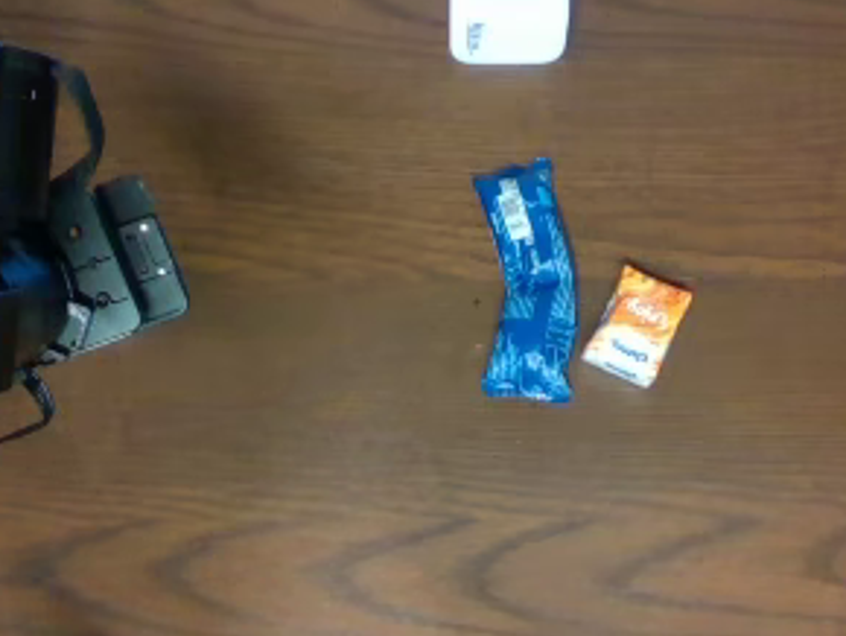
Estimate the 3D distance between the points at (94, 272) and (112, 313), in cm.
1.9
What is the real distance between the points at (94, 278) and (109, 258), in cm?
1.1
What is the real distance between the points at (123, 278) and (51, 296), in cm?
4.9
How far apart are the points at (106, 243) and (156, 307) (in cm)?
4.0
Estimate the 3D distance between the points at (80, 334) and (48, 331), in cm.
4.3
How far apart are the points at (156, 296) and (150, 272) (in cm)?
1.1
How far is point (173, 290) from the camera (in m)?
0.60
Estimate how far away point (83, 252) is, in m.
0.57
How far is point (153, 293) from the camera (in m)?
0.60
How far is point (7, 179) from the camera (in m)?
0.47
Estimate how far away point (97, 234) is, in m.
0.57
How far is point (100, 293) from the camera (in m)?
0.58
